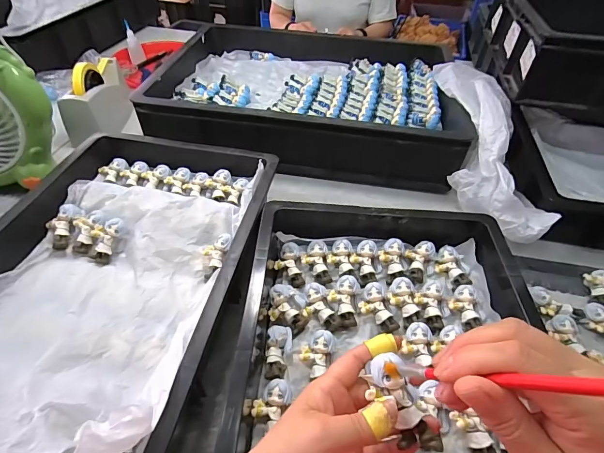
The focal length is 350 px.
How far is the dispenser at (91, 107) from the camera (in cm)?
74.5
